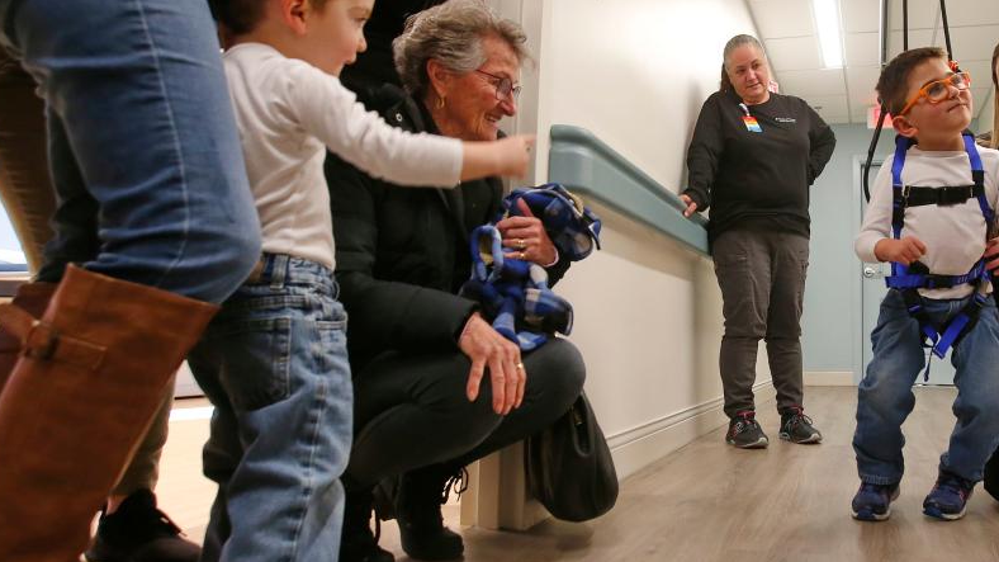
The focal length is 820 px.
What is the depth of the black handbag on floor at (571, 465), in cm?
145.1
